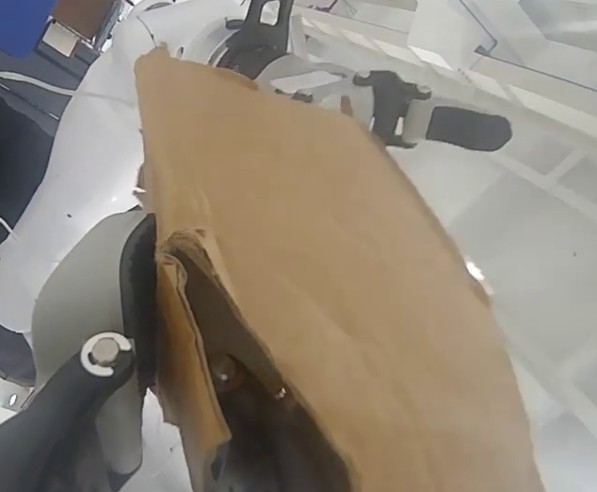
At what distance from the camera does the surface at x=268, y=62 appear?

287 millimeters.

Camera-wise, the surface at x=142, y=25 or the surface at x=115, y=420, which is closer?

Going with the surface at x=115, y=420.

Is it the case that the surface at x=542, y=330 lies farther from the camera than the surface at x=505, y=24? Reply YES or NO.

NO

I'm wondering how far the surface at x=115, y=420 is from the surface at x=142, y=25.

~327 millimeters

how far past the surface at x=467, y=118 is the surface at x=93, y=37, depth-wise

Around 303 millimeters, I think.

